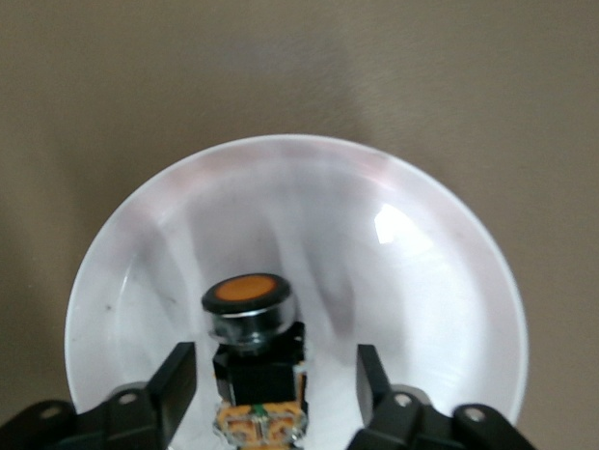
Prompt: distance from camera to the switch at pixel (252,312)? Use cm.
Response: The switch at pixel (252,312) sits about 13.2cm away.

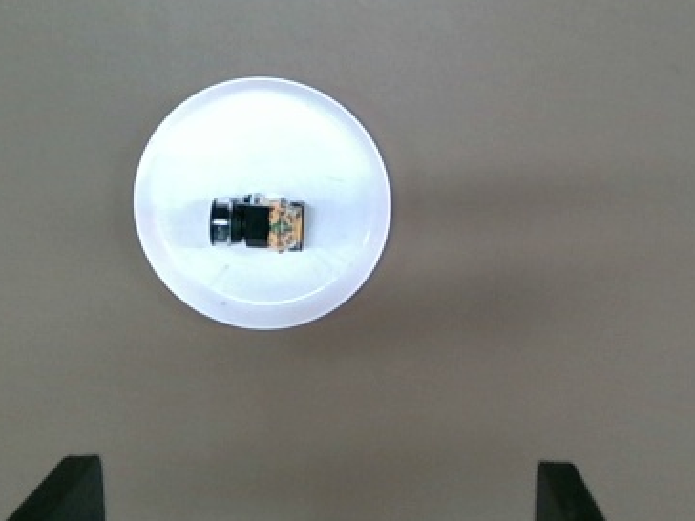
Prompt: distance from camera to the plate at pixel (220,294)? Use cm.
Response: The plate at pixel (220,294) sits about 56.5cm away.

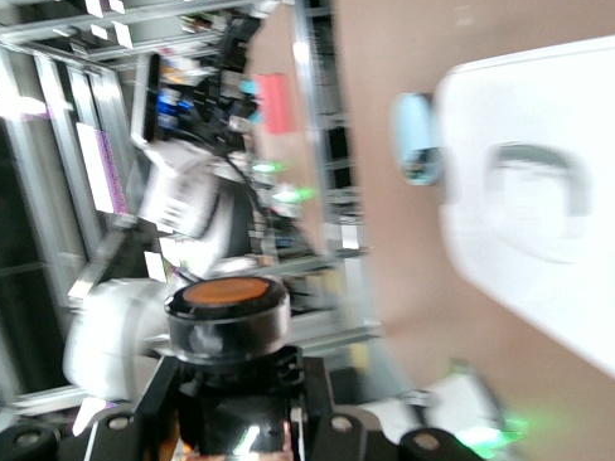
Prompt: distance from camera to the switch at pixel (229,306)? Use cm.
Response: The switch at pixel (229,306) sits about 12.9cm away.

